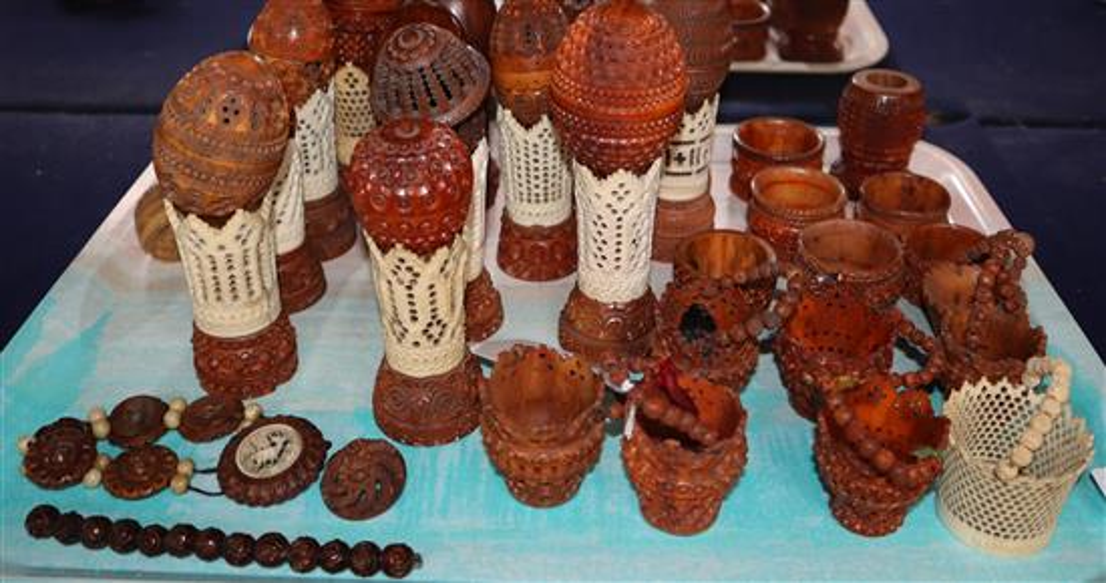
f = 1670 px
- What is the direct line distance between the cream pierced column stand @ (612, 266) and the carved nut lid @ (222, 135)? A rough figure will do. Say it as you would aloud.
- Sixteen centimetres.
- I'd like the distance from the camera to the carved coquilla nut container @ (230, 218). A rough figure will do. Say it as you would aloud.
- Sixty-one centimetres.
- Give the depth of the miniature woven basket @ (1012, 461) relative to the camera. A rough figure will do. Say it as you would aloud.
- Fifty-seven centimetres.
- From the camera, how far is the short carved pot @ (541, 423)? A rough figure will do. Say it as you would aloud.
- Sixty-two centimetres.
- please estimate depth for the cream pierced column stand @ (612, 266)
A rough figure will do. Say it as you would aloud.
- Sixty-five centimetres.
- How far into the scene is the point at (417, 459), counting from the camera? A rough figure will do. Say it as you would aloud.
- Sixty-four centimetres.
